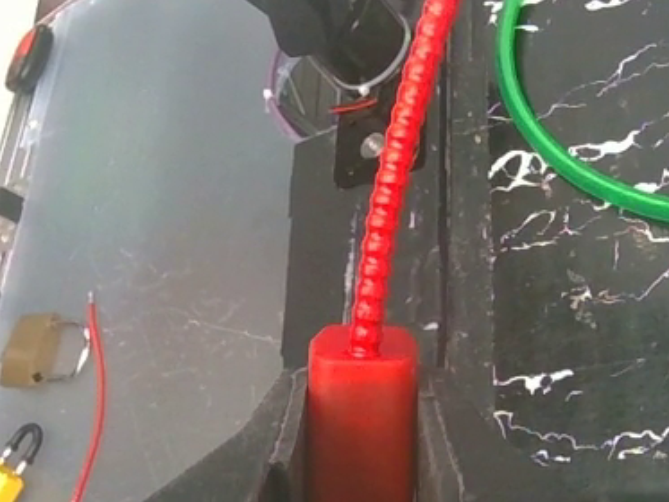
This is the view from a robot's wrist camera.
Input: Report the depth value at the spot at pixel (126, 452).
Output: 58 cm
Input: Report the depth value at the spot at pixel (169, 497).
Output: 9 cm
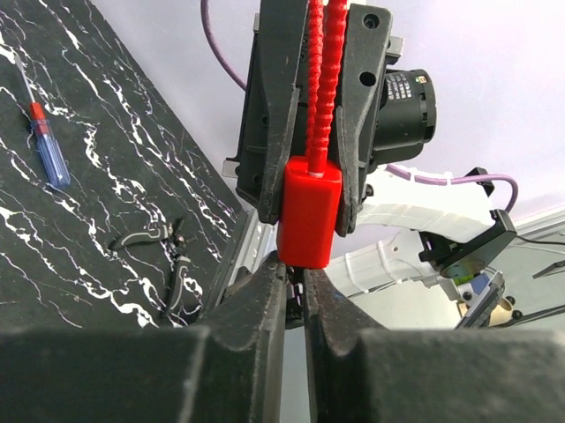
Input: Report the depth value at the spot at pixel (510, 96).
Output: 66 cm
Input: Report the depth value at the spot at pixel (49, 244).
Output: 42 cm
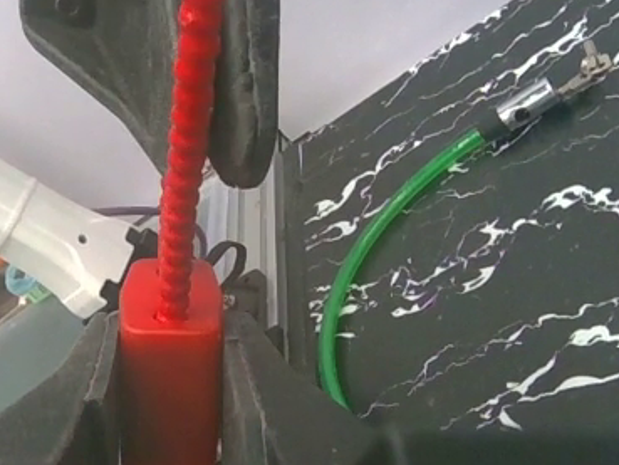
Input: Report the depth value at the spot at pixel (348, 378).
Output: 52 cm
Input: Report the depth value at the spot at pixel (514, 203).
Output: 53 cm
